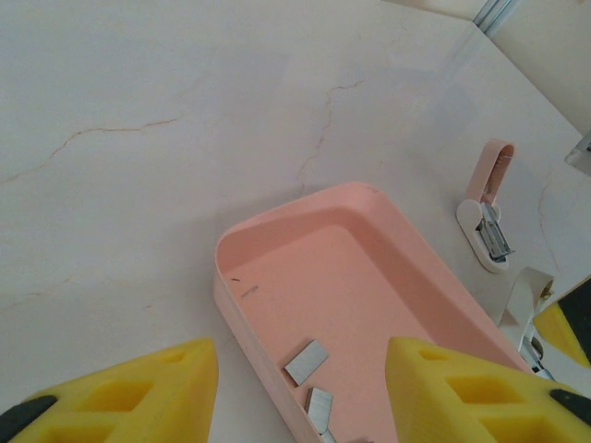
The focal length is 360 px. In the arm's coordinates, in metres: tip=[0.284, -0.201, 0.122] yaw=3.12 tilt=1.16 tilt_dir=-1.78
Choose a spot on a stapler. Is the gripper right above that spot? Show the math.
Stapler: pixel (489, 221)
Where the gripper would land: (216, 424)
Error right in the picture: about 0.212 m
Error up in the picture: about 0.162 m
Picture right, in the arm's axes = (cos(yaw), sin(yaw)) = (cos(3.12), sin(3.12)) = (-1.000, 0.022)
Picture up, in the arm's axes = (-sin(yaw), cos(yaw)) = (-0.022, -1.000)
Move = error right * picture right + error up * picture up = 0.212 * (-1.000, 0.022) + 0.162 * (-0.022, -1.000) = (-0.216, -0.157) m
Goal = tip + move = (0.284, -0.201) + (-0.216, -0.157) = (0.068, -0.358) m
Distance to move = sqrt((-0.216)^2 + (-0.157)^2) = 0.267 m
Lined up (within 0.02 m)? 0.267 >= 0.02, so no
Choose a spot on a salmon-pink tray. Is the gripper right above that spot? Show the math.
Salmon-pink tray: pixel (352, 277)
Where the gripper would land: (216, 424)
Error right in the picture: about 0.081 m
Error up in the picture: about 0.095 m
Picture right, in the arm's axes = (cos(yaw), sin(yaw)) = (cos(3.12), sin(3.12)) = (-1.000, 0.022)
Picture up, in the arm's axes = (-sin(yaw), cos(yaw)) = (-0.022, -1.000)
Move = error right * picture right + error up * picture up = 0.081 * (-1.000, 0.022) + 0.095 * (-0.022, -1.000) = (-0.083, -0.093) m
Goal = tip + move = (0.284, -0.201) + (-0.083, -0.093) = (0.201, -0.294) m
Distance to move = sqrt((-0.083)^2 + (-0.093)^2) = 0.125 m
Lined up (within 0.02 m)? 0.125 >= 0.02, so no
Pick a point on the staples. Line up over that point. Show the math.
Staples: pixel (307, 361)
Where the gripper would land: (216, 424)
Error right in the picture: about 0.046 m
Error up in the picture: about 0.034 m
Picture right, in the arm's axes = (cos(yaw), sin(yaw)) = (cos(3.12), sin(3.12)) = (-1.000, 0.022)
Picture up, in the arm's axes = (-sin(yaw), cos(yaw)) = (-0.022, -1.000)
Move = error right * picture right + error up * picture up = 0.046 * (-1.000, 0.022) + 0.034 * (-0.022, -1.000) = (-0.047, -0.033) m
Goal = tip + move = (0.284, -0.201) + (-0.047, -0.033) = (0.237, -0.234) m
Distance to move = sqrt((-0.047)^2 + (-0.033)^2) = 0.057 m
Lined up to begin with (within 0.02 m)? 0.057 >= 0.02, so no
